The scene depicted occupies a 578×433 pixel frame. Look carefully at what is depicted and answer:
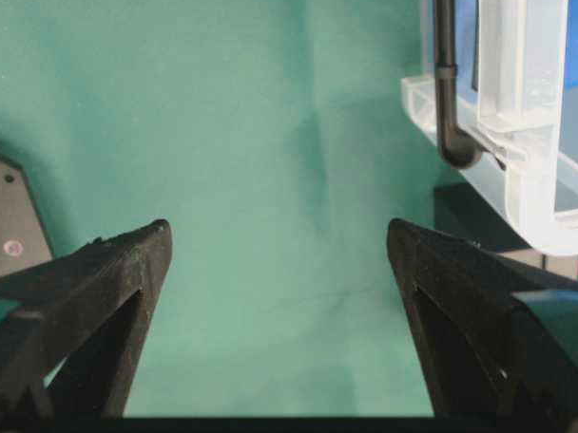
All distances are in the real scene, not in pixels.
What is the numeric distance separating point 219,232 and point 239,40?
0.128m

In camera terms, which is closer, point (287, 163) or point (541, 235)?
point (541, 235)

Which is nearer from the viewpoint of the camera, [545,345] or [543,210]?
[545,345]

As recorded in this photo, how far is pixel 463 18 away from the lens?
285 millimetres

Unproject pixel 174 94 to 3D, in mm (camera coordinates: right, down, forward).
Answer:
(-69, -73, 362)

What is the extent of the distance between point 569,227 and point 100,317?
198 millimetres

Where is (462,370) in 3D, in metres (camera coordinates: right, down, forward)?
(0.037, 0.033, 0.130)

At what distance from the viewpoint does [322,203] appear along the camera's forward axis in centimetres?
41.1

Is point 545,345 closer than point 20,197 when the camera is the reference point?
Yes

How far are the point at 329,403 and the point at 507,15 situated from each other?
36.5cm

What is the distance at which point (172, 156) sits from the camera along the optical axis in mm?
379

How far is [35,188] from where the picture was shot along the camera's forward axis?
37.4cm

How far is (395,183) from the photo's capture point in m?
0.413

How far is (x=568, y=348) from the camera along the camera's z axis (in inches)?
3.53

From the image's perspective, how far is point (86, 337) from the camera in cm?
11.2

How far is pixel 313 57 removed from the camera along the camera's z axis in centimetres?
36.5

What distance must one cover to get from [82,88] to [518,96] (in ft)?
0.809
